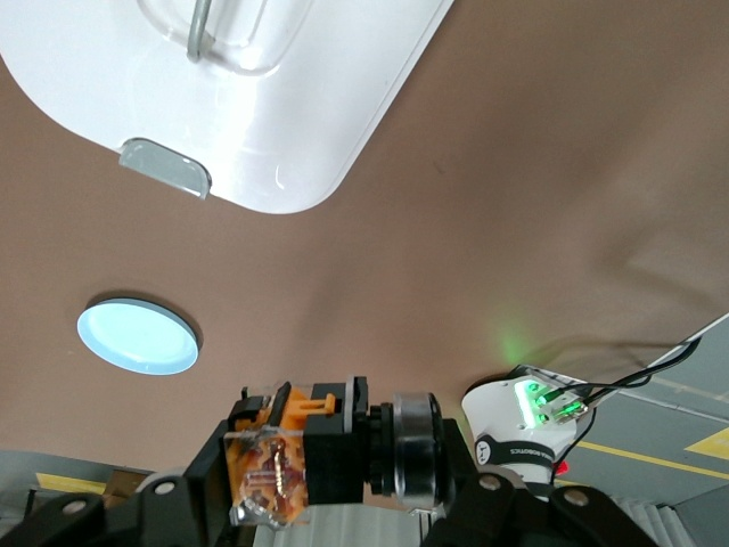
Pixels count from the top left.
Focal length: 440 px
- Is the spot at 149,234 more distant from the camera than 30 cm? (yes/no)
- yes
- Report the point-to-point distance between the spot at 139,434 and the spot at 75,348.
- approximately 32.3 cm
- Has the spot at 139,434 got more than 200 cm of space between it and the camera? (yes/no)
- no
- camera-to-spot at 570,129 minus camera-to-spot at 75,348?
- approximately -29.3 cm
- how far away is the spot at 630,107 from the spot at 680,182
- approximately 12.7 cm
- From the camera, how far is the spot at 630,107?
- approximately 44.3 cm
